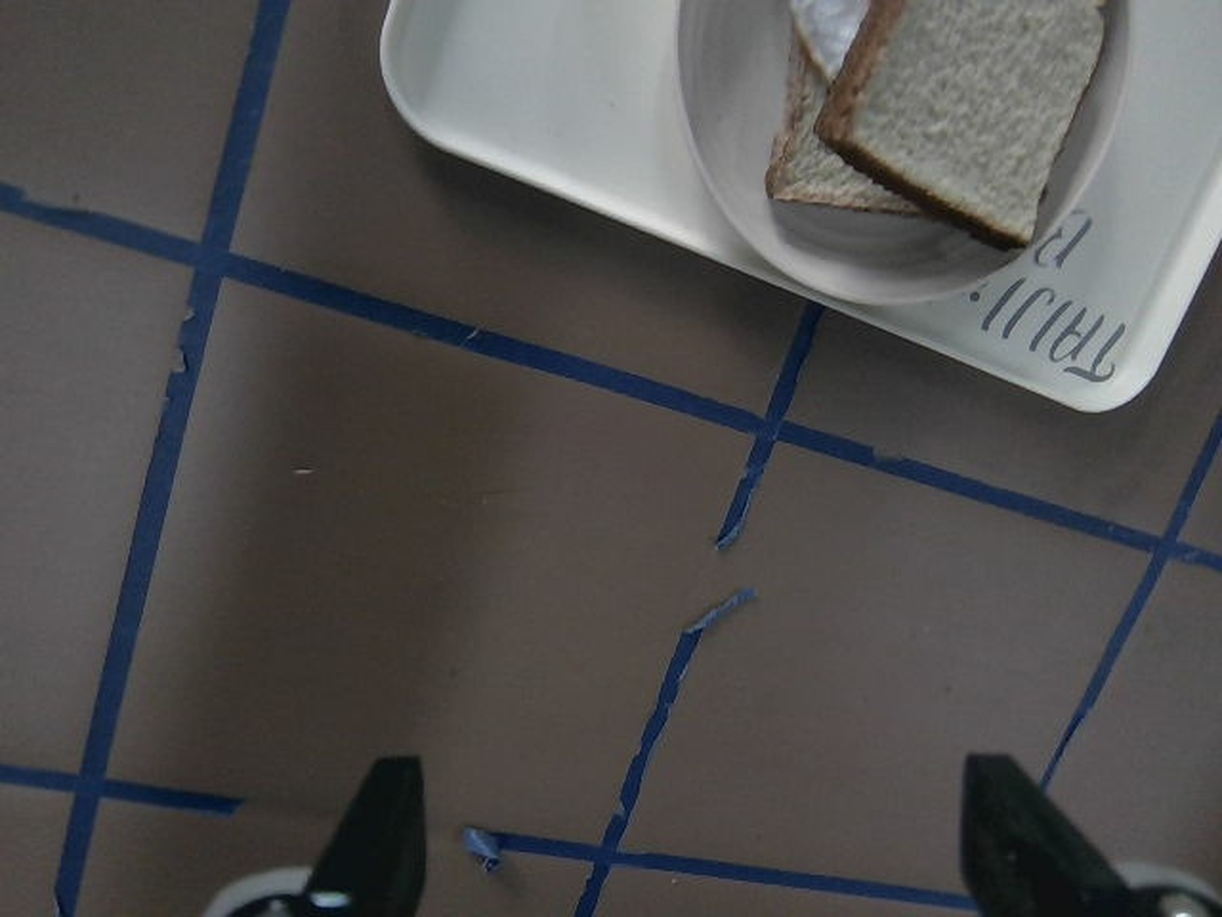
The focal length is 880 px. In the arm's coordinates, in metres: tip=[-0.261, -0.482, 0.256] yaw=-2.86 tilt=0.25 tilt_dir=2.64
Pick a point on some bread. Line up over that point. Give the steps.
Bread: at (957, 94)
Spot straight below the gripper: (540, 429)
Gap right in the image ~ 0.150 m
Gap up in the image ~ 0.139 m
Image right, in the arm's axes = (cos(yaw), sin(yaw)) = (cos(-2.86), sin(-2.86)) = (-0.961, -0.278)
Image up, in the arm's axes = (-sin(yaw), cos(yaw)) = (0.278, -0.961)
Move = gap right * image right + gap up * image up = 0.150 * (-0.961, -0.278) + 0.139 * (0.278, -0.961) = (-0.106, -0.175) m
New position = tip + move = (-0.261, -0.482) + (-0.106, -0.175) = (-0.367, -0.657) m
Distance to move = sqrt((-0.106)**2 + (-0.175)**2) = 0.205 m
Lined up to begin with (within 0.02 m)? 0.205 >= 0.02, so no
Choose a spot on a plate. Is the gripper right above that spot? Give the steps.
Plate: at (867, 258)
Spot straight below the gripper: (540, 429)
Gap right in the image ~ 0.143 m
Gap up in the image ~ 0.076 m
Image right, in the arm's axes = (cos(yaw), sin(yaw)) = (cos(-2.86), sin(-2.86)) = (-0.961, -0.278)
Image up, in the arm's axes = (-sin(yaw), cos(yaw)) = (0.278, -0.961)
Move = gap right * image right + gap up * image up = 0.143 * (-0.961, -0.278) + 0.076 * (0.278, -0.961) = (-0.116, -0.113) m
New position = tip + move = (-0.261, -0.482) + (-0.116, -0.113) = (-0.377, -0.595) m
Distance to move = sqrt((-0.116)**2 + (-0.113)**2) = 0.162 m
Lined up (within 0.02 m)? 0.162 >= 0.02, so no
